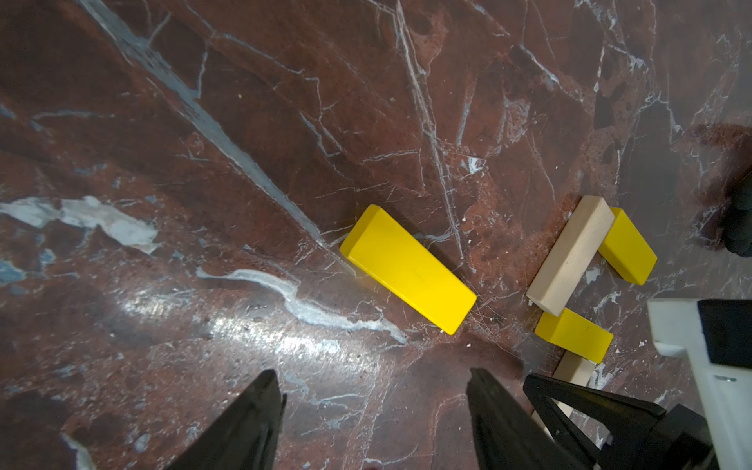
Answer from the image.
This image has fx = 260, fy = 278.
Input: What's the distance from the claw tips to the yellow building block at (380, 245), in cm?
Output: ~6.1 centimeters.
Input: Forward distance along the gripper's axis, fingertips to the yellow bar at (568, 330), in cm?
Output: ~9.9 centimeters.
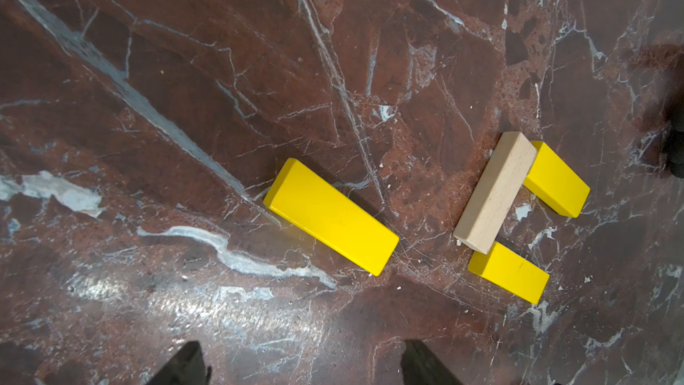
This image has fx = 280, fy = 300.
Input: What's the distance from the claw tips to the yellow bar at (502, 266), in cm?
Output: ~21.6 centimeters.
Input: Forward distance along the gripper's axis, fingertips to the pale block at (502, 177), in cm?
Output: ~13.5 centimeters.
